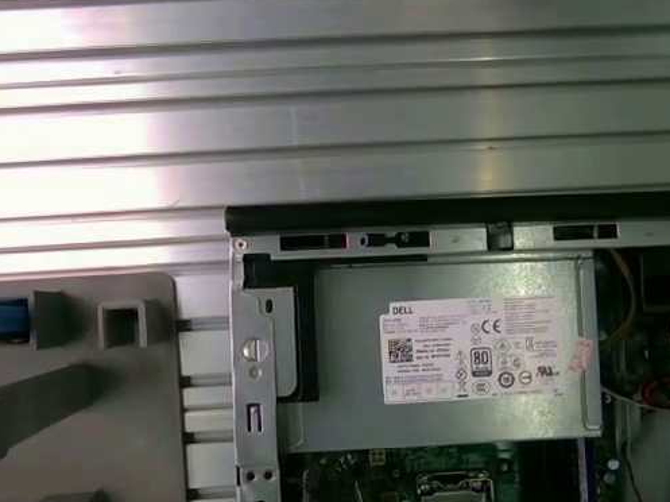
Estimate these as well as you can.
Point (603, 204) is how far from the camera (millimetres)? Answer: About 224 millimetres.
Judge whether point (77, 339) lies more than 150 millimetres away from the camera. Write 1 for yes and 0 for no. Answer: 1
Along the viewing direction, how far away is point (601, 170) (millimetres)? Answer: About 404 millimetres.
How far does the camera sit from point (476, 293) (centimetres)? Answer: About 22.7 centimetres.
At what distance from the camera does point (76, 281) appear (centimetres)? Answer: About 35.8 centimetres.
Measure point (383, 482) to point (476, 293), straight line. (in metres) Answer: About 0.187 metres.
